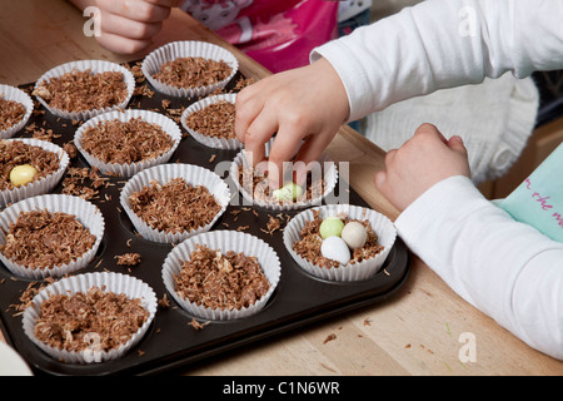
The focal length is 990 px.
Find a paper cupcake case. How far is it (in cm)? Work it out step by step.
Pixel: (85, 286)
Edge pixels: (24, 331), (155, 295)
Apparent size = √((155 − 24)² + (331 − 295)²) = 136 px
Actual size ≈ 6.9 cm
Distance = focal length × actual size / apparent size = 990 × 6.9 / 136 = 50.2 cm
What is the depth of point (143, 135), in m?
0.606
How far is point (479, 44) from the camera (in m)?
0.590
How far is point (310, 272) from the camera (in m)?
0.520
